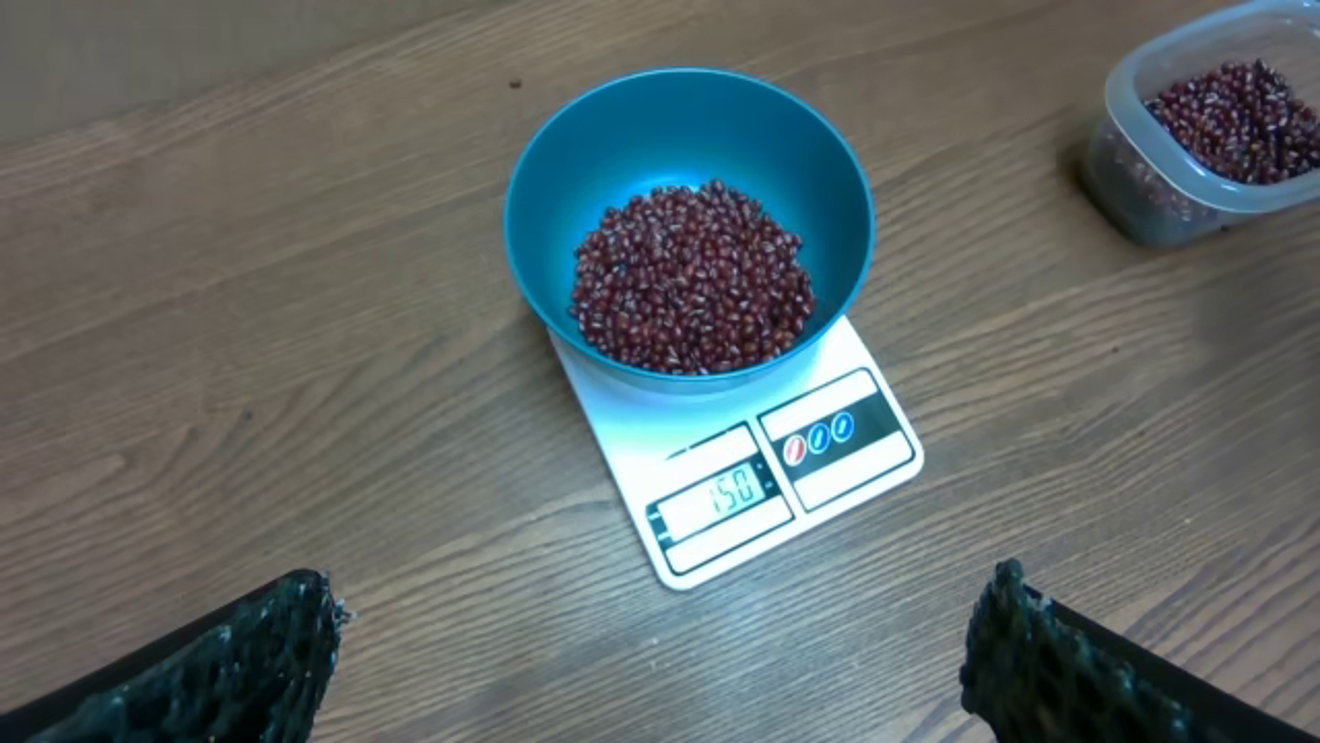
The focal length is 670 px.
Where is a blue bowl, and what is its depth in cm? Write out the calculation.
Pixel: (675, 126)
Edge pixels: (570, 106), (809, 345)
Apparent span = √((809 − 570)² + (345 − 106)²) = 338 px
Real span ≈ 16.6 cm
Depth = focal length × real span ÷ apparent span = 670 × 16.6 ÷ 338 = 32.9 cm
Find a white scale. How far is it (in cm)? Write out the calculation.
Pixel: (745, 463)
Edge pixels: (610, 468), (866, 353)
Apparent span = √((866 − 610)² + (468 − 353)²) = 281 px
Real span ≈ 15.1 cm
Depth = focal length × real span ÷ apparent span = 670 × 15.1 ÷ 281 = 36.0 cm
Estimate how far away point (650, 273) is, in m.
0.349
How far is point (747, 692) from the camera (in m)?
0.321
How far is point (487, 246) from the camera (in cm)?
41.8
